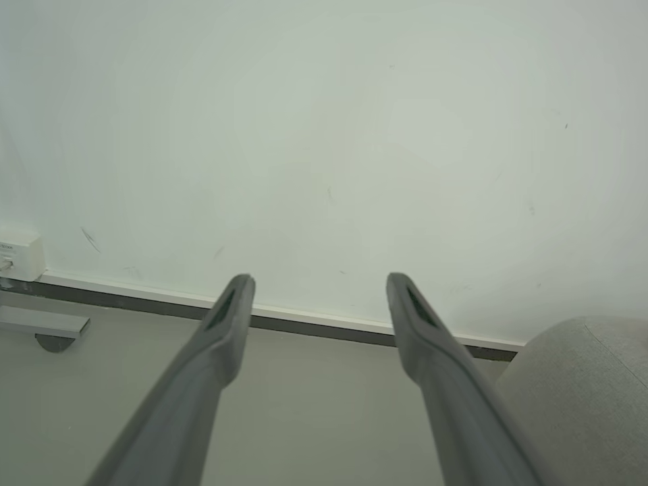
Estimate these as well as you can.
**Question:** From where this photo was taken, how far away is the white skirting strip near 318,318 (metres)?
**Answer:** 0.793 m.

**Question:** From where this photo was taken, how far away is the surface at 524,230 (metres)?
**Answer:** 0.729 m.

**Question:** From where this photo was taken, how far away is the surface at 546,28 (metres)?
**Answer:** 0.551 m.

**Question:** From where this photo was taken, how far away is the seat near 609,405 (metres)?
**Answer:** 0.444 m.

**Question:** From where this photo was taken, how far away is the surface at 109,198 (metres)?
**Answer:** 0.628 m.

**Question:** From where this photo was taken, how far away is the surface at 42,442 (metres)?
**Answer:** 0.464 m.

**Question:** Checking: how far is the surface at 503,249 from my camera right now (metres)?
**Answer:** 0.749 m.

